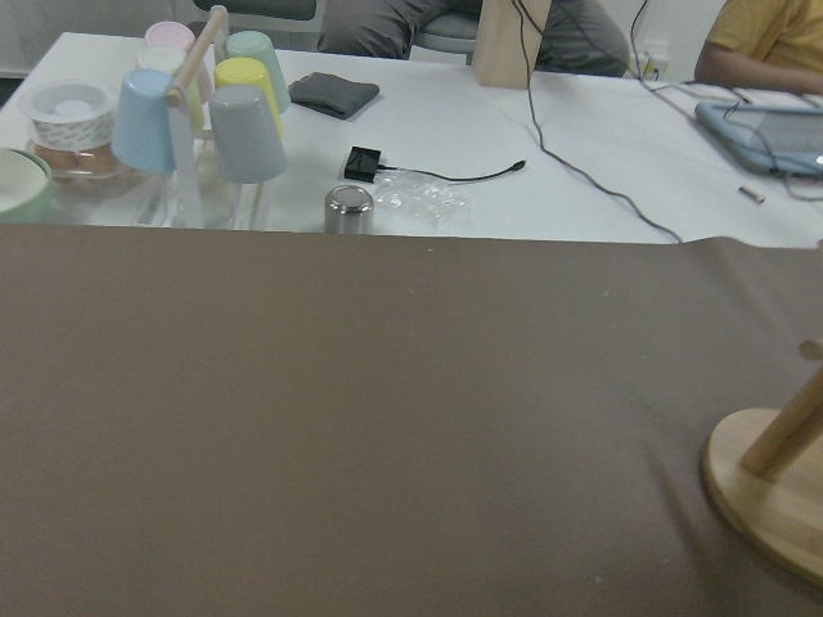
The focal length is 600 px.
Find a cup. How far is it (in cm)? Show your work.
Pixel: (247, 142)
Endpoints: (236, 85), (257, 183)
Apparent size = sqrt((257 - 236)^2 + (183 - 85)^2) = 100 px
Actual size ≈ 10.7 cm
Depth = focal length * actual size / apparent size = 600 * 10.7 / 100 = 64.2 cm
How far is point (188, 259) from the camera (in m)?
0.510
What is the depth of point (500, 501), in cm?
38.1
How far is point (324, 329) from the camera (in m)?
0.470
